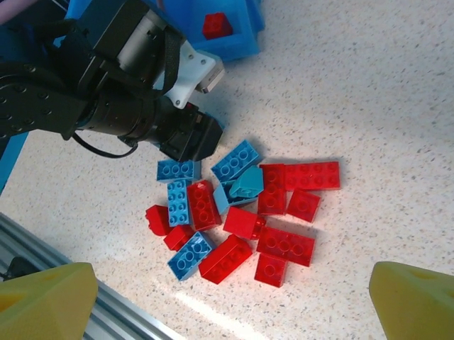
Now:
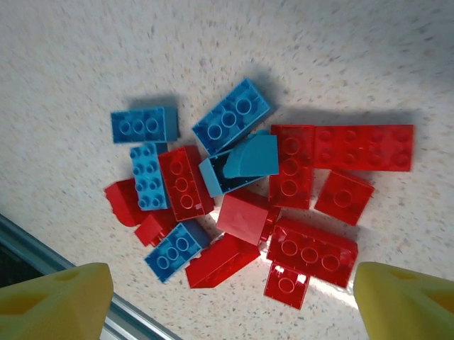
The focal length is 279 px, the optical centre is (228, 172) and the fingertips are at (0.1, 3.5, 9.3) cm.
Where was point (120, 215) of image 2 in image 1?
[154, 228]
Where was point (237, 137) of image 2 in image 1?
[239, 172]
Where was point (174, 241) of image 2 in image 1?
[191, 246]
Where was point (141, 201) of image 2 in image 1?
[171, 219]
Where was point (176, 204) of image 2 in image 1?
[196, 218]
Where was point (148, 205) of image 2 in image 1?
[176, 221]
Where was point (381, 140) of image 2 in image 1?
[321, 171]
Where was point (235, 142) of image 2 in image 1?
[237, 176]
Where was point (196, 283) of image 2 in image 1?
[205, 273]
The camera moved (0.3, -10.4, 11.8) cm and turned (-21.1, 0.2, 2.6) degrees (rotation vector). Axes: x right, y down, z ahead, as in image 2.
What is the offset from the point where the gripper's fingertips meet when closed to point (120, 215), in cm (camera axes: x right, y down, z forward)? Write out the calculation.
In image 1: (154, 228)
Lens distortion: small
Without the rotation = (154, 228) rotated by (21.1, -0.2, -2.6) degrees = (154, 127)
Shift in y = 127 - 215 = -88 px
Pixels from centre = 127 - 172 = -45 px
Depth = (focal length × move down - pixels from centre × move ahead) / shift = (279 × (-10.4) - (-45) × 11.8) / (-88) = (-2901.6 - (-531)) / (-88) = -2370.6 / (-88) = 26.9 cm
Right of the camera = (x - centre x) × depth / focal length = (120 - 228) × 26.9 / 279 = -10.4 cm
Down from the camera = (y - centre y) × depth / focal length = (215 - 172) × 26.9 / 279 = 4.1 cm
Offset = (right, down, depth) - fingertips = (-10.4, 4.1, 26.9) - (0.1, 3.5, 9.3) = (-10.5, 0.6, 17.6) cm
Would closing now pinch that exact spot? no
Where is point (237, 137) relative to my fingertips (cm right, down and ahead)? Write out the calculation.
In image 1: (239, 172)
Lens distortion: small
Without the rotation = (239, 172) rotated by (21.1, -0.2, -2.6) degrees = (236, 64)
Shift in y = 64 - 137 = -73 px
Pixels from centre = 64 - 172 = -108 px
Depth = (focal length × move down - pixels from centre × move ahead) / shift = (279 × (-10.4) - (-108) × 11.8) / (-73) = (-2901.6 - (-1274.4)) / (-73) = -1627.2 / (-73) = 22.3 cm
Right of the camera = (x - centre x) × depth / focal length = (237 - 228) × 22.3 / 279 = 0.7 cm
Down from the camera = (y - centre y) × depth / focal length = (137 - 172) × 22.3 / 279 = -2.8 cm
Offset = (right, down, depth) - fingertips = (0.7, -2.8, 22.3) - (0.1, 3.5, 9.3) = (0.6, -6.3, 13.0) cm
Would closing now pinch that exact spot? no
